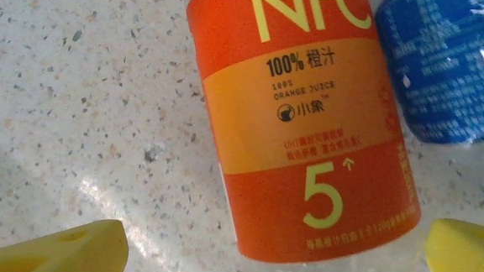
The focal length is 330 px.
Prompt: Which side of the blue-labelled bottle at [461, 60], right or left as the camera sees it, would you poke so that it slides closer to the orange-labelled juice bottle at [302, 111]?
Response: Right

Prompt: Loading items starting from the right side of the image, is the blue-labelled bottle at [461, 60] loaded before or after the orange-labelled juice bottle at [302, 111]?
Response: Before

